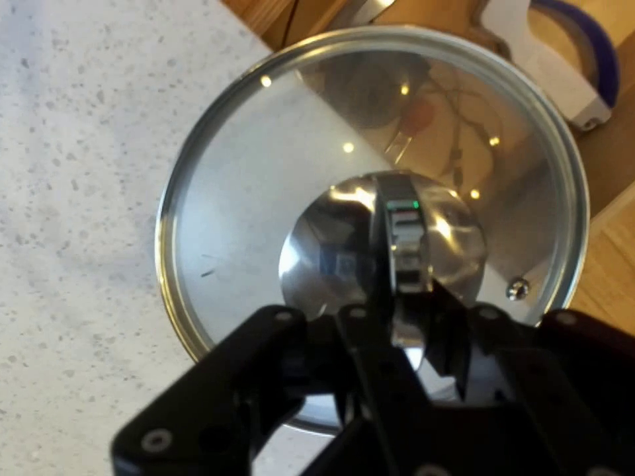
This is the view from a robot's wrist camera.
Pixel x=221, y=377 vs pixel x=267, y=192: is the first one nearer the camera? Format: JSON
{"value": true}

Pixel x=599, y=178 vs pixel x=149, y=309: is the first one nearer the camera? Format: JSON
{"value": false}

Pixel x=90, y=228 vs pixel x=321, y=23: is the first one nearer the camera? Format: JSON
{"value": true}

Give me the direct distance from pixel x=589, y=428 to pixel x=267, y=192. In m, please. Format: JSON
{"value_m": 0.141}

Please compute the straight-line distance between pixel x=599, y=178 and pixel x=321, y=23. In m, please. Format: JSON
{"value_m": 0.232}

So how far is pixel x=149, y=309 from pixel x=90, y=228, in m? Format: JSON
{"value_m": 0.051}

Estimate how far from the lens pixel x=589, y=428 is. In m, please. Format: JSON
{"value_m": 0.079}

